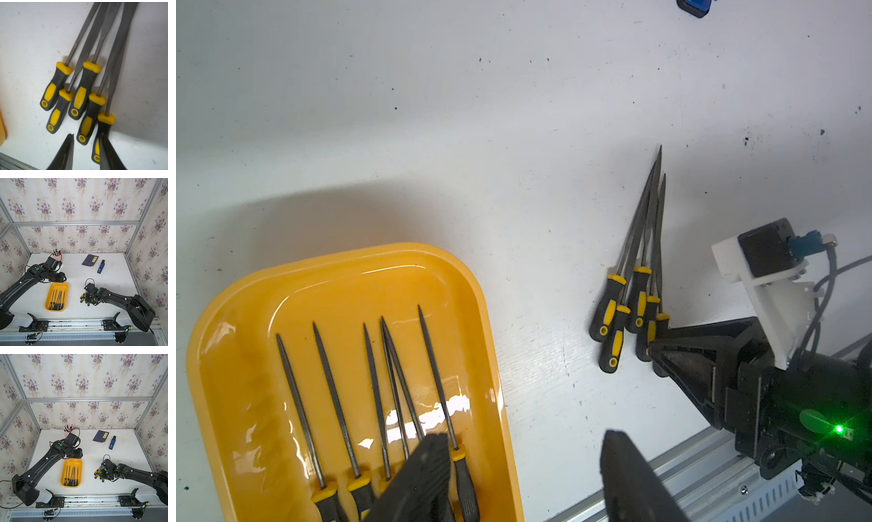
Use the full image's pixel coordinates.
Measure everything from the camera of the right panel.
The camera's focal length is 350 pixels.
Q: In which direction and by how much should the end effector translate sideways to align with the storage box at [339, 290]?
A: Left: 5.7 in
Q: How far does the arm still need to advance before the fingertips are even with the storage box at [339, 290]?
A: Around 6.4 in
